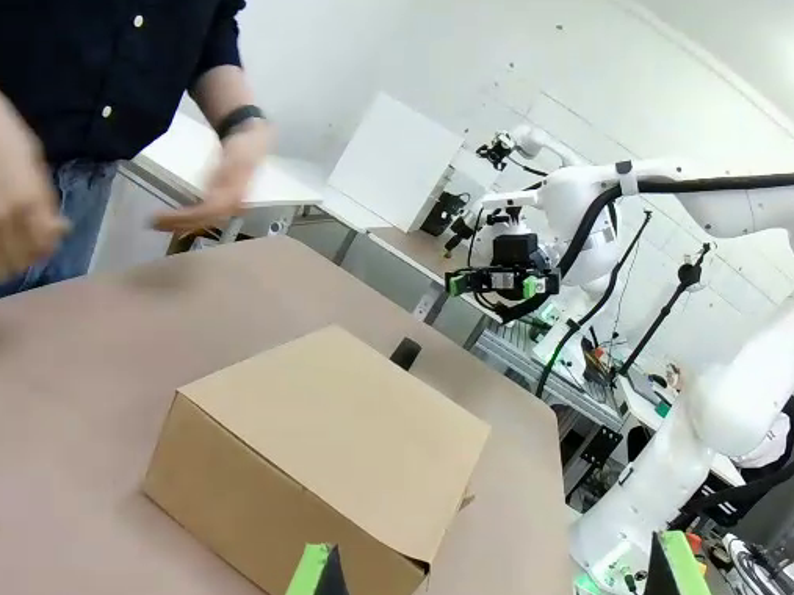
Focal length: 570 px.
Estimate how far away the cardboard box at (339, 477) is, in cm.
35.3
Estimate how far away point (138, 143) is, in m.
0.546
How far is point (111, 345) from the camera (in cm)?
43.2
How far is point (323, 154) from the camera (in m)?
3.131
